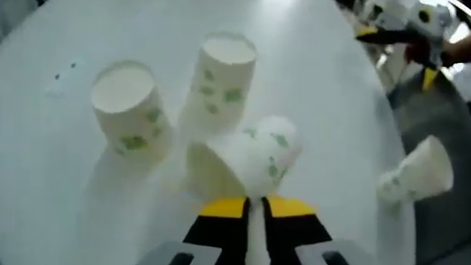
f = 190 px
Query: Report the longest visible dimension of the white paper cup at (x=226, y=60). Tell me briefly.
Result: Estimated 9.8 cm.
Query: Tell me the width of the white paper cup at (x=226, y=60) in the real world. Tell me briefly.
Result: It's about 5.3 cm across.
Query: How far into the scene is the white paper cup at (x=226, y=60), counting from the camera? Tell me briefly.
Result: It's 15.2 cm away.
